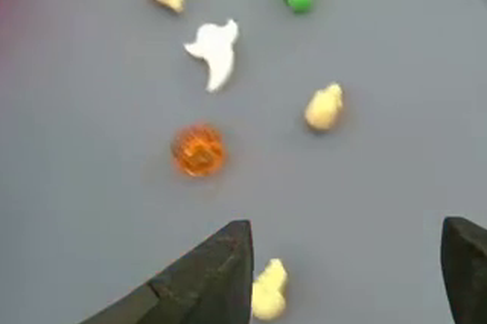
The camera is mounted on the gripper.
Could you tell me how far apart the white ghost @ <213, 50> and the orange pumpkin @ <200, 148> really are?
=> ~5.2 centimeters
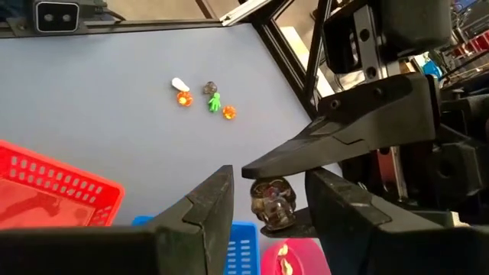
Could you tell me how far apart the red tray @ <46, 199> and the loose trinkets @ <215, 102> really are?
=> ~26.1 centimeters
